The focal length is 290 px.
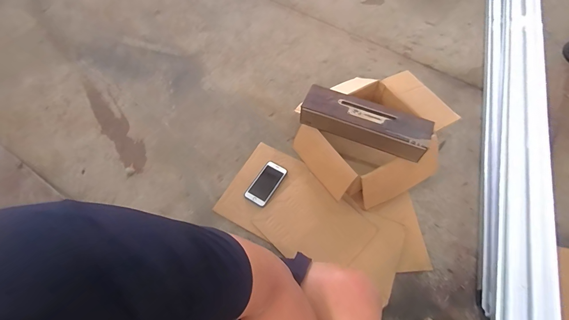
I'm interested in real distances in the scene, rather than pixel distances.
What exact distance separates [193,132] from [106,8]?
937mm

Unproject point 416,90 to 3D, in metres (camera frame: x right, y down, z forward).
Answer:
(0.463, -0.246, 1.029)

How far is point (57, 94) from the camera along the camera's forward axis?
47.84 inches

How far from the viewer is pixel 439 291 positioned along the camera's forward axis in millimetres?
824

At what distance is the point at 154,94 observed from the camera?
3.848 feet

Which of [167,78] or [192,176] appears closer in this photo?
[192,176]

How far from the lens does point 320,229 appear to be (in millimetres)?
895

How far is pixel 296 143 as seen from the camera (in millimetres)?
993

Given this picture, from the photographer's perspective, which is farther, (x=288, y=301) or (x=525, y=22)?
(x=525, y=22)

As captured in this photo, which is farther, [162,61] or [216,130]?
[162,61]

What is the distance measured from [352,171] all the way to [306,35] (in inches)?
30.75

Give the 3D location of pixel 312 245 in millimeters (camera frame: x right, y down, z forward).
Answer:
(84, 258, 878)

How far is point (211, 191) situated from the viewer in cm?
98.0

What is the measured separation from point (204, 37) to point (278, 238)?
1.00 meters

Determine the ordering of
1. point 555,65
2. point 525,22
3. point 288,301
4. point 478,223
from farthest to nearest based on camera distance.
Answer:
point 555,65
point 525,22
point 478,223
point 288,301

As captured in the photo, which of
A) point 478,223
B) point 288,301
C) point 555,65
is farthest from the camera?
point 555,65

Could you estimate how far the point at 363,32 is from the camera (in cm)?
136.0

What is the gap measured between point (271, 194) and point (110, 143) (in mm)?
647

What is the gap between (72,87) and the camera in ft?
4.01

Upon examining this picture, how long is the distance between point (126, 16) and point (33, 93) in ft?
1.86

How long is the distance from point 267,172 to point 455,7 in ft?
4.30

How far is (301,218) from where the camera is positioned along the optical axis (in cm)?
91.2

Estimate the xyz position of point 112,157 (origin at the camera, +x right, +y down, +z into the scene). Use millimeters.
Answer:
(-624, -8, 1063)
